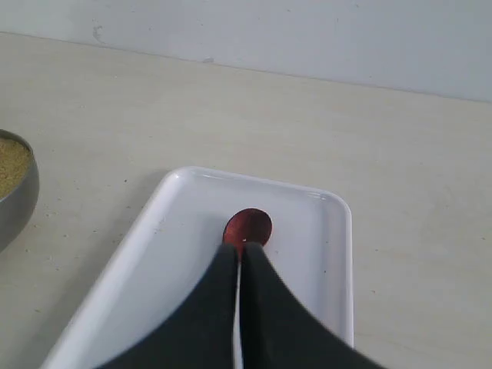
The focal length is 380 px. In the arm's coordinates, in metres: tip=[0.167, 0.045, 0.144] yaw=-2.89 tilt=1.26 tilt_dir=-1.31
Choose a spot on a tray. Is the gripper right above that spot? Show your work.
Tray: pixel (177, 231)
Where the gripper would land: below the picture
Error right in the picture ≈ -0.061 m
Error up in the picture ≈ 0.180 m
Picture right, in the arm's axes = (cos(yaw), sin(yaw)) = (cos(-2.89), sin(-2.89)) = (-0.969, -0.249)
Picture up, in the arm's axes = (-sin(yaw), cos(yaw)) = (0.249, -0.969)
Move = error right × picture right + error up × picture up = -0.061 × (-0.969, -0.249) + 0.180 × (0.249, -0.969) = (0.104, -0.159) m
Goal = tip + move = (0.167, 0.045) + (0.104, -0.159) = (0.271, -0.114) m
Length of the move = √(0.104² + (-0.159)²) = 0.190 m
Lined up (within 0.02 m)? 0.190 ≥ 0.02, so no
